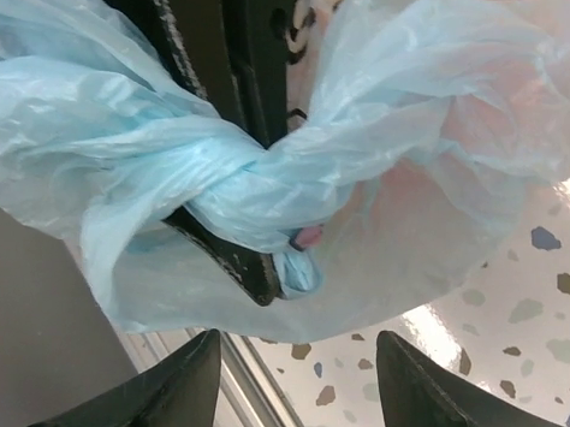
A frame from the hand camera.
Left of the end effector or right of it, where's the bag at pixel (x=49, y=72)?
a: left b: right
a
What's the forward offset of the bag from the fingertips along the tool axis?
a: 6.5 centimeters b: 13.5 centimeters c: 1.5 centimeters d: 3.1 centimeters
d
